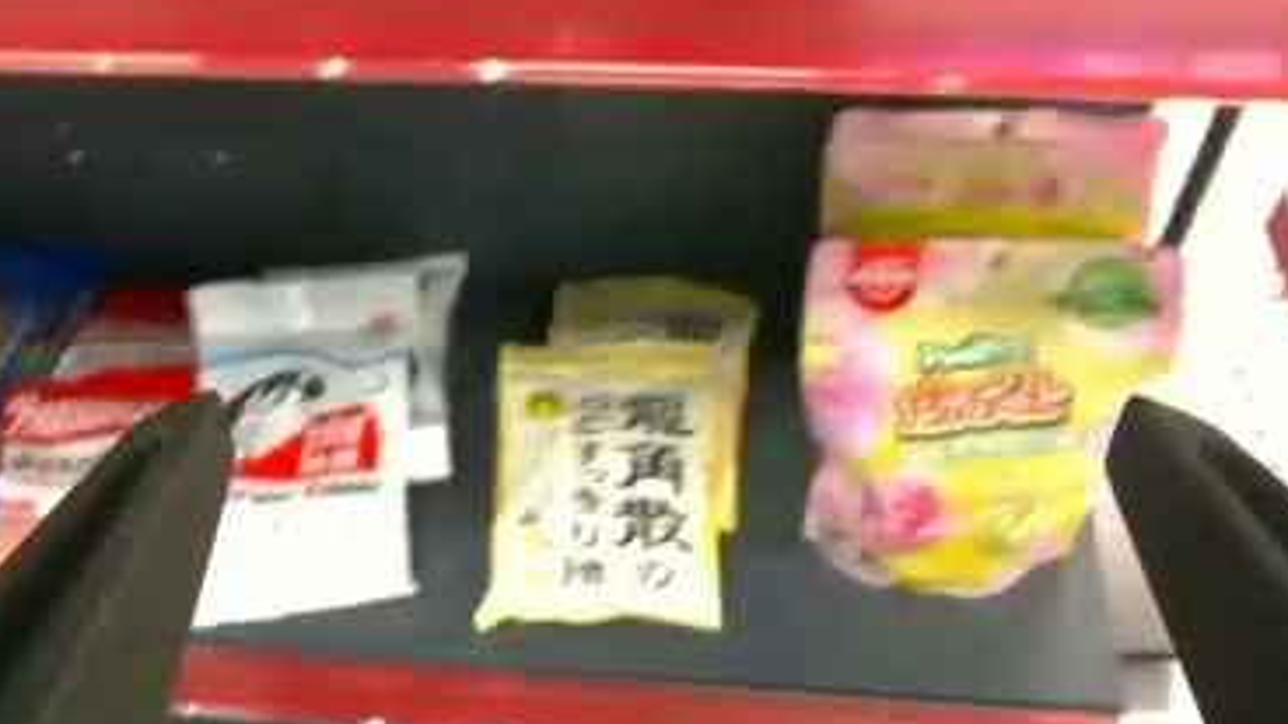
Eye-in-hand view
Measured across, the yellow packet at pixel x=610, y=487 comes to 12.2 centimetres.
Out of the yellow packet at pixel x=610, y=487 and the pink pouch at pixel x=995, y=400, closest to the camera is the pink pouch.
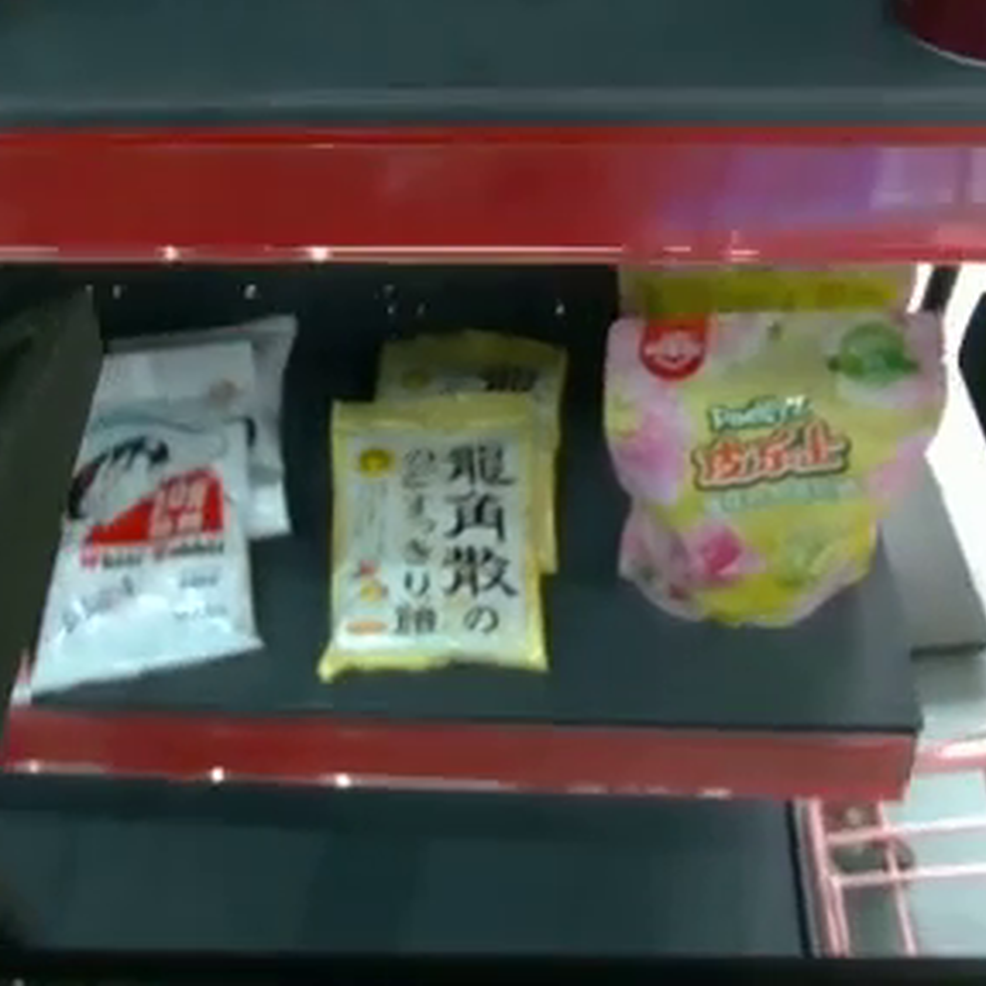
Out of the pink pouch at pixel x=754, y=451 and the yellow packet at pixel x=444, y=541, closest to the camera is the pink pouch.
